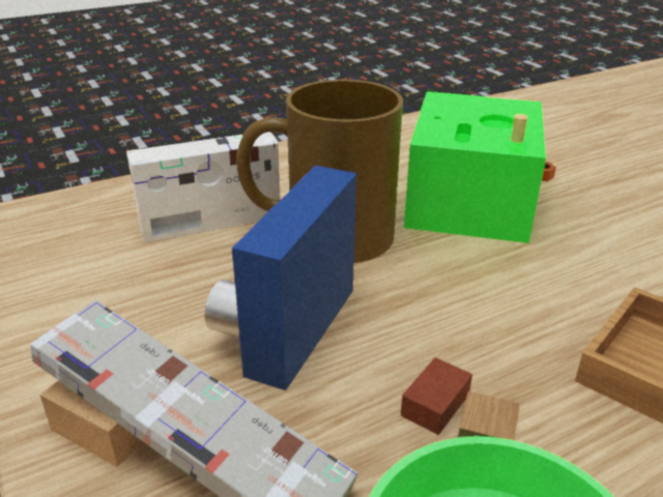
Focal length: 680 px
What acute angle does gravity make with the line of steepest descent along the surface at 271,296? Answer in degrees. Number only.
0
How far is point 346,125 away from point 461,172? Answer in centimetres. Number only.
10.7
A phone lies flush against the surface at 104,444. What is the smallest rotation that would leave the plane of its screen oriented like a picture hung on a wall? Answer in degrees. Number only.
0
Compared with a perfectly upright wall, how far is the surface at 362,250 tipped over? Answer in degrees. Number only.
0
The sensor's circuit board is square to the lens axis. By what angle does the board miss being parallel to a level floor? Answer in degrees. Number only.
57
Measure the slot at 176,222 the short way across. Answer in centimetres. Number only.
1.5
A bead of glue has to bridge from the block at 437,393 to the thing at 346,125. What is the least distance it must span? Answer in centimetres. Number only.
12.2
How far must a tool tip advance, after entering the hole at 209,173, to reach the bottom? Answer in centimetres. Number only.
0.4
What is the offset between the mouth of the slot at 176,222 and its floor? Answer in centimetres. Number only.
1.3
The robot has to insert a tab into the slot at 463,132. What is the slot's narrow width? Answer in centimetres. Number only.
1.1
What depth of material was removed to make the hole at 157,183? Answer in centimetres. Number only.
0.4
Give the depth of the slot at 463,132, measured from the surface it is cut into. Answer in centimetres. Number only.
0.9
